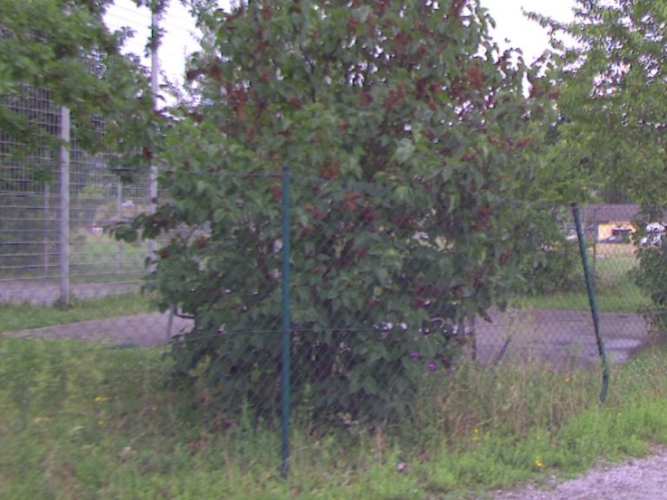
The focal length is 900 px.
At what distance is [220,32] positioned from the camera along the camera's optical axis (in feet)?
21.9

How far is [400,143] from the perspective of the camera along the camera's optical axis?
5778 mm

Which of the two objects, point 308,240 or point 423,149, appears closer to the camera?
point 308,240

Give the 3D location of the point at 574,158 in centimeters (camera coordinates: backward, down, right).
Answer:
(-2081, -210, 571)

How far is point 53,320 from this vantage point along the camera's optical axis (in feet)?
47.4

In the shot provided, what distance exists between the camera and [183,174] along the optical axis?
589 centimetres

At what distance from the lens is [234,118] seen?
298 inches

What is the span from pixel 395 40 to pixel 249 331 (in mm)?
2164

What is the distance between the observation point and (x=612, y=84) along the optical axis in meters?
14.1

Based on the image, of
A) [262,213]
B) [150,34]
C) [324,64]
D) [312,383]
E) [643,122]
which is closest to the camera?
[262,213]

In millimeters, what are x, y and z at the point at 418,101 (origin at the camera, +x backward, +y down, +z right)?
(-7318, -1168, 700)

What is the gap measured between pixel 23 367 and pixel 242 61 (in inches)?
172

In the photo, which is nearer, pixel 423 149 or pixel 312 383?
pixel 423 149

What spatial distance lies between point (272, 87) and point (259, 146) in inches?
25.0

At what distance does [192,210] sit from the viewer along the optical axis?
597cm

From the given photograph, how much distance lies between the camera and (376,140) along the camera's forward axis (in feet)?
21.0

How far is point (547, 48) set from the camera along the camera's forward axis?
6.24m

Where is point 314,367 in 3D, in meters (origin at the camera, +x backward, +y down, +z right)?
(-6.50, 0.81, -0.13)

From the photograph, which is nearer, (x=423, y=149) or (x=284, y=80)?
(x=423, y=149)

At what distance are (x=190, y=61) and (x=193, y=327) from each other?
214cm

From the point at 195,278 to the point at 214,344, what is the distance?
59 cm

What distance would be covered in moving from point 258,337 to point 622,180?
714 centimetres

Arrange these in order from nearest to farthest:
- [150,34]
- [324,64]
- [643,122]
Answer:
1. [324,64]
2. [150,34]
3. [643,122]
